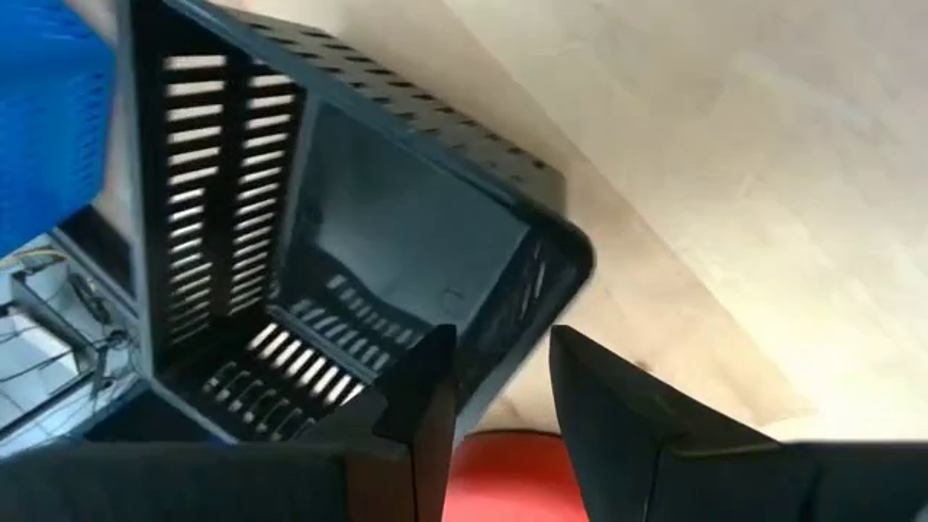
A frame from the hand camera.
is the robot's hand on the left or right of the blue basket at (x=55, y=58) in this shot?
Right.

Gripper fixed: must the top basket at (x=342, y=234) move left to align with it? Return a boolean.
False

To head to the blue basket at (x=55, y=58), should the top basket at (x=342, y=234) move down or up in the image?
Up.

